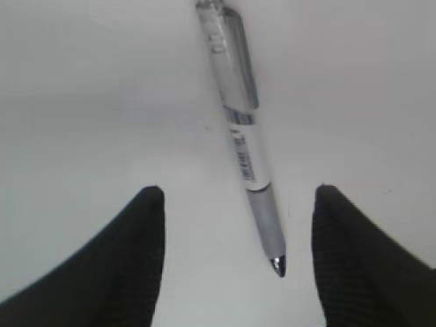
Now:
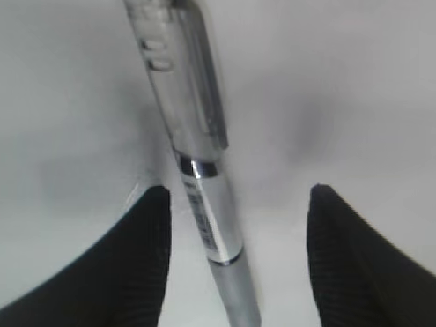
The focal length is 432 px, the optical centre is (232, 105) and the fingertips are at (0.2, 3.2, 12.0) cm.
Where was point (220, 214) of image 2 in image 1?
[256, 153]
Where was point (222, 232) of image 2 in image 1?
[257, 166]
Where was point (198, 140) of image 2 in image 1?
[240, 101]
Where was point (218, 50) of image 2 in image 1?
[252, 46]
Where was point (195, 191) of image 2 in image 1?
[238, 135]
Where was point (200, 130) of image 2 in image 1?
[241, 94]
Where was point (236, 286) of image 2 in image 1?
[267, 210]
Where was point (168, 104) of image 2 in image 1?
[222, 76]
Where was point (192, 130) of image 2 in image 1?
[237, 94]
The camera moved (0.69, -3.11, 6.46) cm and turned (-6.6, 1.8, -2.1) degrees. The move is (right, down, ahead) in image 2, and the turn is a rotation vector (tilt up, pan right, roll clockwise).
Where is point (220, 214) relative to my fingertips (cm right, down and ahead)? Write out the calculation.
Same point in image 1: (256, 153)
Lens distortion: small
Corrected for the turn = (256, 153) rotated by (6.6, -1.8, 2.1) degrees = (241, 104)
Disparity in y = 104 - 214 = -110 px
Pixels from centre = 104 - 105 = -1 px
Depth = (focal length · move down - pixels from centre · move ahead) / disparity = (432 · (-3.11) - (-1) · 6.46) / (-110) = (-1343.52 - (-6.46)) / (-110) = -1337.06 / (-110) = 12.2 cm
Right of the camera = (x - centre x) · depth / focal length = (220 - 232) · 12.2 / 432 = -0.3 cm
Down from the camera = (y - centre y) · depth / focal length = (214 - 105) · 12.2 / 432 = 3.1 cm
Offset = (right, down, depth) - fingertips = (-0.3, 3.1, 12.2) - (0.2, 3.2, 12.0) = (-0.5, -0.1, 0.2) cm
Between the fingers? yes
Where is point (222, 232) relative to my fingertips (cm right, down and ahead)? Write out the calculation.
Same point in image 1: (257, 166)
Lens distortion: small
Corrected for the turn = (257, 166) rotated by (6.6, -1.8, 2.1) degrees = (242, 116)
Disparity in y = 116 - 232 = -116 px
Pixels from centre = 116 - 105 = 11 px
Depth = (focal length · move down - pixels from centre · move ahead) / disparity = (432 · (-3.11) - 11 · 6.46) / (-116) = (-1343.52 - 71.06) / (-116) = -1414.58 / (-116) = 12.2 cm
Right of the camera = (x - centre x) · depth / focal length = (222 - 232) · 12.2 / 432 = -0.3 cm
Down from the camera = (y - centre y) · depth / focal length = (232 - 105) · 12.2 / 432 = 3.6 cm
Offset = (right, down, depth) - fingertips = (-0.3, 3.6, 12.2) - (0.2, 3.2, 12.0) = (-0.5, 0.4, 0.2) cm
Between the fingers? yes
